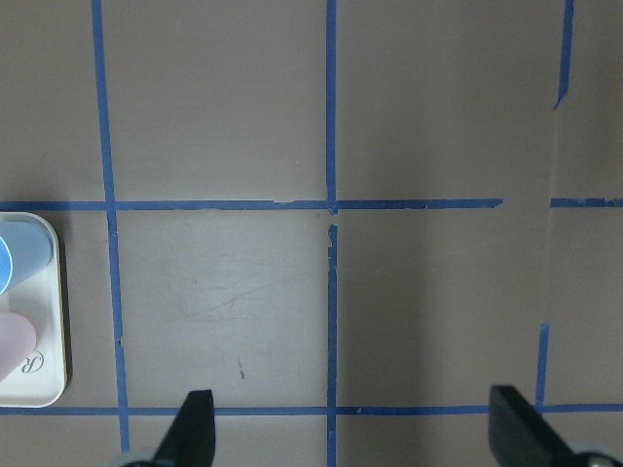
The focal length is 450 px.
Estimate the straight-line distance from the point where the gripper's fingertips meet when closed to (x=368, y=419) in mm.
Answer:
406

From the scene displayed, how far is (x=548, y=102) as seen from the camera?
480 millimetres

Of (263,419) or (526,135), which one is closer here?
(526,135)

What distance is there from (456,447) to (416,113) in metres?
0.390

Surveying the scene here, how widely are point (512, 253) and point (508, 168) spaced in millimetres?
94

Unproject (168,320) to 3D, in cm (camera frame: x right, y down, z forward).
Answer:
(-16.5, 9.7, 51.3)

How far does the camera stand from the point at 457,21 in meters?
0.468

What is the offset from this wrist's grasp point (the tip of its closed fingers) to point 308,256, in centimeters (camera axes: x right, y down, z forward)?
(-1.9, -3.4, 34.2)

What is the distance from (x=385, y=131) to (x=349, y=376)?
279mm

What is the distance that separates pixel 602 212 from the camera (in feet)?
1.631

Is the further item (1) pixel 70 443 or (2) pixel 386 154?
(1) pixel 70 443

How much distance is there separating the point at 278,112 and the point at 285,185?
78 mm

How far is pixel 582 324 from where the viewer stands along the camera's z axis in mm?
515

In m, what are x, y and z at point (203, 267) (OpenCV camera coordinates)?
(-0.123, 0.035, 0.504)

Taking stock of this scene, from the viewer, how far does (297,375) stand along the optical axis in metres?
0.522

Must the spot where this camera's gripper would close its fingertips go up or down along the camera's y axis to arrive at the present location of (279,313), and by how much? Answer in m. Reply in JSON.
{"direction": "down", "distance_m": 0.032}

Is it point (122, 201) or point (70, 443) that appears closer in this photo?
point (122, 201)

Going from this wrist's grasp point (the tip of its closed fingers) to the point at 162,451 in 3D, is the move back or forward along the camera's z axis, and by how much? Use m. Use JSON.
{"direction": "back", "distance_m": 0.049}

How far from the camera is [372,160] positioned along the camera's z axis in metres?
0.488

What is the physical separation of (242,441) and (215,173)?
0.314 m

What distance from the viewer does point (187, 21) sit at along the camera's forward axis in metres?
0.467

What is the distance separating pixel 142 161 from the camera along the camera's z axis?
48.7 cm

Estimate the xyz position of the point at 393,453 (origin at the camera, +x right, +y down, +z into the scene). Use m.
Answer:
(0.095, 0.260, 0.536)

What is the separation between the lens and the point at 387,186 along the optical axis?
1.614 ft

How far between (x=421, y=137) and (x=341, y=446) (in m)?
0.368
